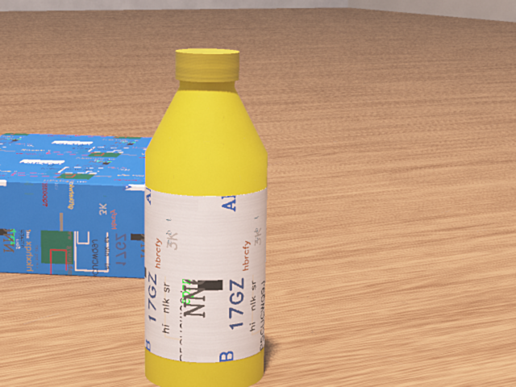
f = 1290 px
Can you tell how far the bottle at (205, 232) is from the camera?
a. 0.34 meters b. 0.59 meters
b. 0.59 meters

Quick one: pixel (273, 139) or pixel (43, 267), which is farther out from the camera?
a. pixel (43, 267) b. pixel (273, 139)
b. pixel (273, 139)

What's the z-distance of pixel (445, 146) from the camera?
a. 1.37 meters b. 2.57 meters c. 0.73 meters
a. 1.37 meters

Judging from the image, how far is the box at (72, 205) from pixel (21, 73)?
a. 2.59 meters b. 5.20 meters c. 1.29 meters
c. 1.29 meters

Let me know the depth of the box at (72, 205).
a. 1.48 meters b. 0.80 meters
b. 0.80 meters

quick check: pixel (274, 152) or pixel (223, 167) closer to cam?
a. pixel (223, 167) b. pixel (274, 152)
a. pixel (223, 167)

what is distance of pixel (267, 145) to the camera
a. 1.36 meters b. 2.90 meters
a. 1.36 meters

